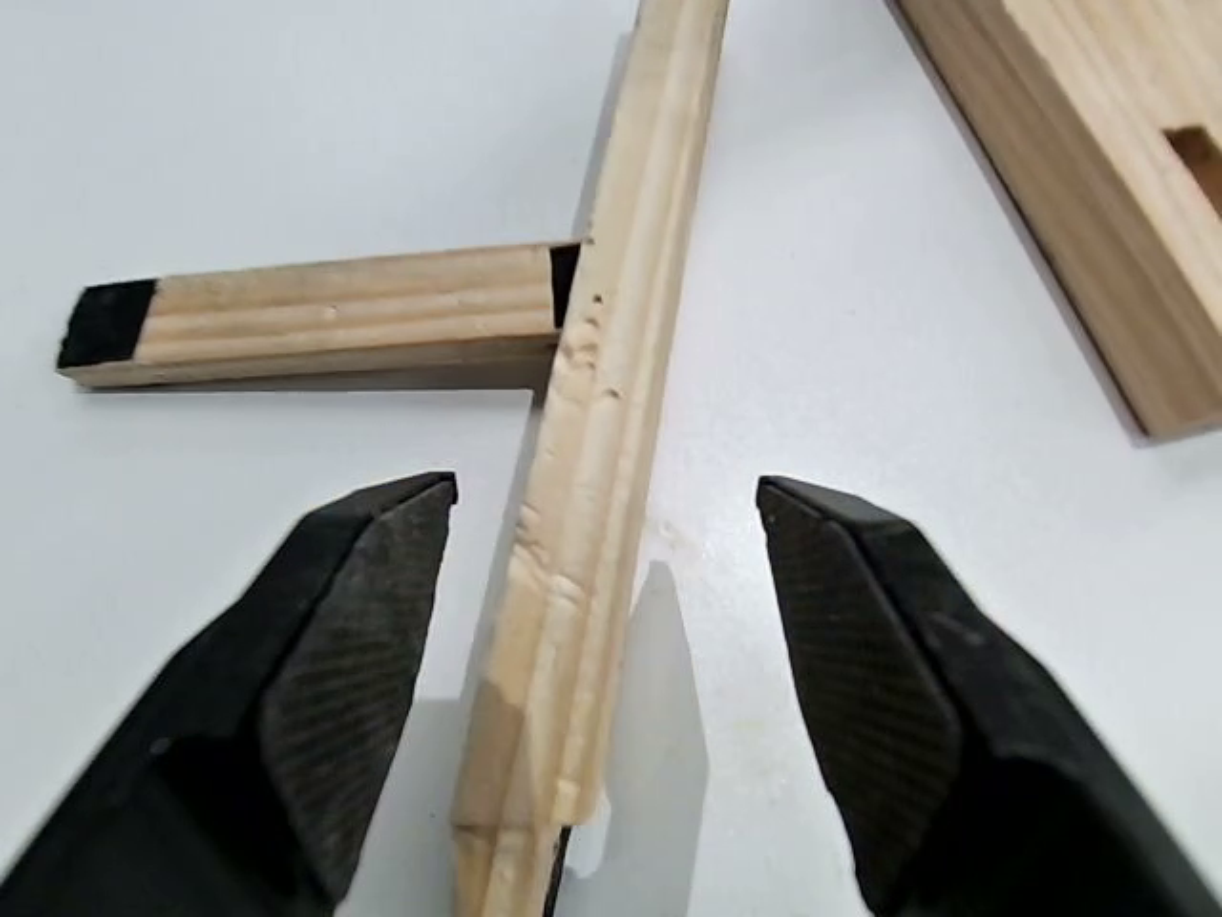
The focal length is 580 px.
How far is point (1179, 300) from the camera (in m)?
0.126
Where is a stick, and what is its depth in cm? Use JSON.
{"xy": [545, 698], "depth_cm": 9.1}
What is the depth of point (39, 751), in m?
0.117
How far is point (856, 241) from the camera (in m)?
0.159
